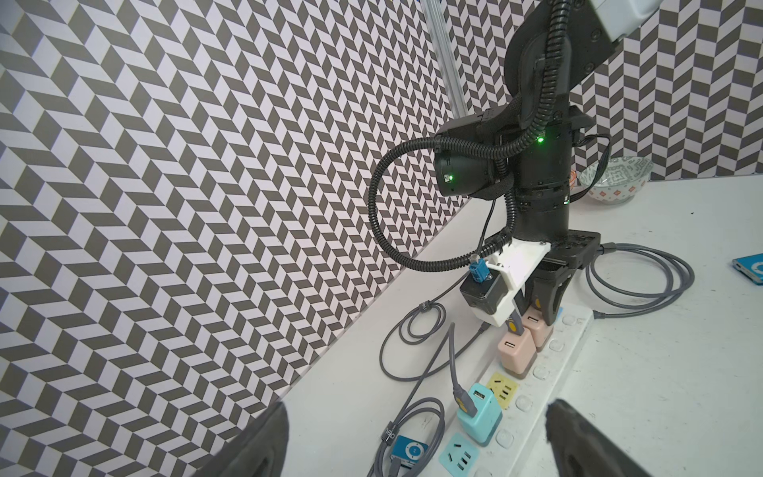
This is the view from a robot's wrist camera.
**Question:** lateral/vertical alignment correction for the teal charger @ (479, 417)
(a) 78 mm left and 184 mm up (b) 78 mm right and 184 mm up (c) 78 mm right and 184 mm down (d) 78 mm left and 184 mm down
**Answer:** (c)

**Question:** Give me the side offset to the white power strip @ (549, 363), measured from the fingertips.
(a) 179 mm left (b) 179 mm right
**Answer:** (b)

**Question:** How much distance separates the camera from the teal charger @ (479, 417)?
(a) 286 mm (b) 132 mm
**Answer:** (a)

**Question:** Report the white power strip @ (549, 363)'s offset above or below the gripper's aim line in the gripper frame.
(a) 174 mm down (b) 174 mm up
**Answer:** (a)

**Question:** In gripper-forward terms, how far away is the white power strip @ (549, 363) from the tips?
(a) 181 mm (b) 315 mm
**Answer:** (a)

